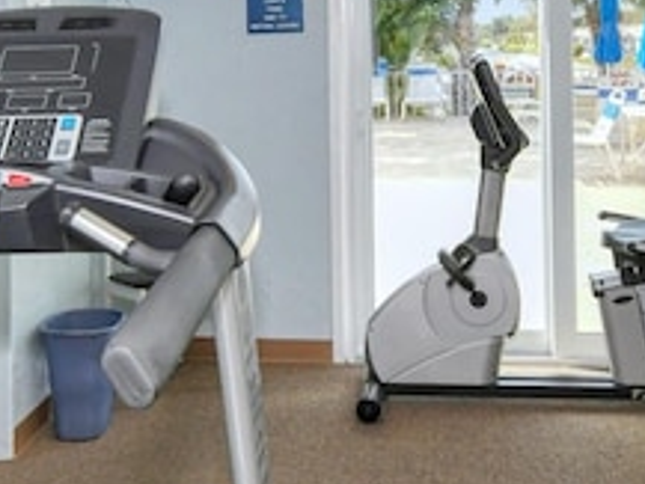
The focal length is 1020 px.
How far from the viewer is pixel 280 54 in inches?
172

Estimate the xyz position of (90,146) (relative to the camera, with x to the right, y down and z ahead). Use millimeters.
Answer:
(-371, -153, 1611)

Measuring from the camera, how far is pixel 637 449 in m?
3.34

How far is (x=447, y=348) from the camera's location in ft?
12.2

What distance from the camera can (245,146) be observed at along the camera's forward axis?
174 inches

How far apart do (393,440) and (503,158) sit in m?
1.06

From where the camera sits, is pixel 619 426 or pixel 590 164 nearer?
pixel 619 426

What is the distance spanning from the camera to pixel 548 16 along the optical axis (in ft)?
13.9

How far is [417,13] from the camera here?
14.3 feet

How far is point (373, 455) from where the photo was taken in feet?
10.9

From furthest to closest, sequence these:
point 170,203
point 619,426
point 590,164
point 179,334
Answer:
1. point 590,164
2. point 619,426
3. point 170,203
4. point 179,334

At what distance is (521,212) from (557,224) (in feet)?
0.53

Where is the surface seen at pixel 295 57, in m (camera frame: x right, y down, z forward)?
(-0.12, -0.80, 4.35)

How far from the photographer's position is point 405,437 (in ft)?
11.4

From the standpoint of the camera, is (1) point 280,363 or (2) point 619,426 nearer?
(2) point 619,426

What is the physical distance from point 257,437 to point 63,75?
0.71m

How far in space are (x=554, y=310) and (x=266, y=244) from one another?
1.27 meters

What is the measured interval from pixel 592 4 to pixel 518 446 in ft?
6.39

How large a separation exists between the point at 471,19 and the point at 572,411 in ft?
5.59

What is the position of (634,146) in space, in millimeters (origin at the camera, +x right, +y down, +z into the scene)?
(1311, -404, 4300)

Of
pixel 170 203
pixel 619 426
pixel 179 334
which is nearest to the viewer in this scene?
pixel 179 334

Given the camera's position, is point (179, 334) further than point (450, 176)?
No

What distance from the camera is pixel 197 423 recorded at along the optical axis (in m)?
3.68
